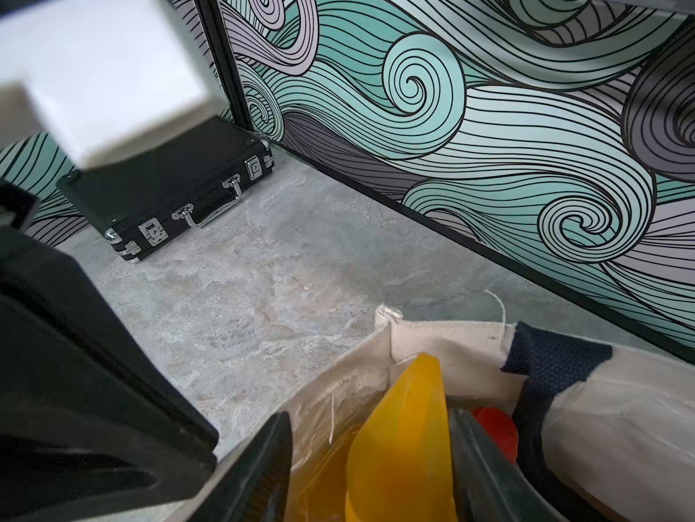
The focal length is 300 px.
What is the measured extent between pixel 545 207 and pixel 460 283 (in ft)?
0.506

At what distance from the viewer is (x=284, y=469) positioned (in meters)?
0.096

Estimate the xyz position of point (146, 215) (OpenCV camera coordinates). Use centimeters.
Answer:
(-31.0, -6.6, 48.4)

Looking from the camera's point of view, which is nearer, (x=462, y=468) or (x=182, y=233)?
(x=462, y=468)

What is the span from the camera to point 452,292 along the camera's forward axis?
0.447 m

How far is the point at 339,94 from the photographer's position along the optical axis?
1.744ft

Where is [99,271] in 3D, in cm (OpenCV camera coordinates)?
(-38.3, 1.5, 49.1)

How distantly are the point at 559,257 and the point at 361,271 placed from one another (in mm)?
301

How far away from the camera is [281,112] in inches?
25.78

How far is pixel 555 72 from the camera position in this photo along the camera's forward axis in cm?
32.3

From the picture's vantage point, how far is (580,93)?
319 mm

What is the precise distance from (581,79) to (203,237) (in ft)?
1.849

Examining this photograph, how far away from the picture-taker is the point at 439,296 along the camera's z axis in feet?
1.456

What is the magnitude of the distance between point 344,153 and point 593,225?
1.405 feet

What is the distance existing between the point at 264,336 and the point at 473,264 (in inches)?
13.22

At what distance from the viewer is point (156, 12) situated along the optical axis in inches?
2.20

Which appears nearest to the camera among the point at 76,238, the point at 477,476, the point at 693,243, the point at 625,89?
the point at 477,476

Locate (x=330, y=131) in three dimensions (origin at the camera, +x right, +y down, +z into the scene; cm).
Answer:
(-3.1, -23.9, 59.6)

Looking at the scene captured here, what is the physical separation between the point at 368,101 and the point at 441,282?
0.304m

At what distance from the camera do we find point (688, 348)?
0.385m

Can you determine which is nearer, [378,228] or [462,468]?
[462,468]

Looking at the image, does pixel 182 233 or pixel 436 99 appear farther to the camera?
pixel 182 233

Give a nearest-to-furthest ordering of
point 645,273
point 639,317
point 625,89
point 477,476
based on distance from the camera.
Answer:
point 477,476, point 625,89, point 645,273, point 639,317
